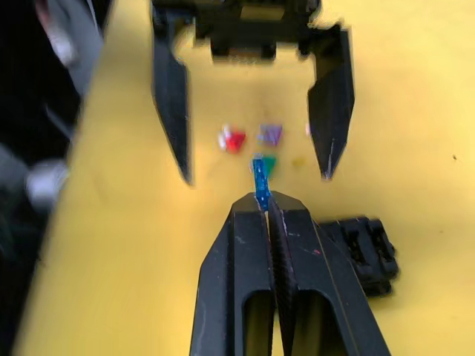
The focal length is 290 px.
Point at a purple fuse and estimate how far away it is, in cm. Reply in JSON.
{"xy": [271, 133], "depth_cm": 23.6}
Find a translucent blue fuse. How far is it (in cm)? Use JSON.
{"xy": [263, 193], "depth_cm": 9.5}
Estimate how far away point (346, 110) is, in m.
0.14
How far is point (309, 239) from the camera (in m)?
0.07
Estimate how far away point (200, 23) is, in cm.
14.3
